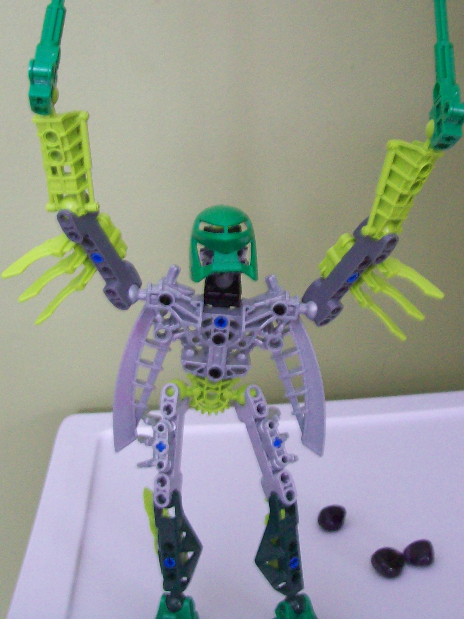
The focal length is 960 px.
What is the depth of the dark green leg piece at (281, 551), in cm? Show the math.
Endpoints: (274, 493), (282, 594)
Actual span ≈ 4.6 cm
Apparent span = √((282 − 274)² + (594 − 493)²) = 101 px
Depth = focal length × actual span ÷ apparent span = 960 × 4.6 ÷ 101 = 43.7 cm
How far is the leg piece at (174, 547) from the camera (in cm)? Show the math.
Endpoints: (177, 490), (180, 618)
Actual span ≈ 5.8 cm
Apparent span = √((180 − 177)² + (618 − 490)²) = 128 px
Depth = focal length × actual span ÷ apparent span = 960 × 5.8 ÷ 128 = 43.5 cm
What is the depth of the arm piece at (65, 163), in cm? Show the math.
Endpoints: (67, 112), (79, 216)
Actual span ≈ 4.3 cm
Apparent span = √((79 − 67)² + (216 − 112)²) = 105 px
Depth = focal length × actual span ÷ apparent span = 960 × 4.3 ÷ 105 = 39.3 cm
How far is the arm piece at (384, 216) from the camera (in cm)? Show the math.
Endpoints: (431, 120), (401, 339)
Actual span ≈ 9.1 cm
Apparent span = √((431 − 401)² + (339 − 120)²) = 221 px
Depth = focal length × actual span ÷ apparent span = 960 × 9.1 ÷ 221 = 39.5 cm
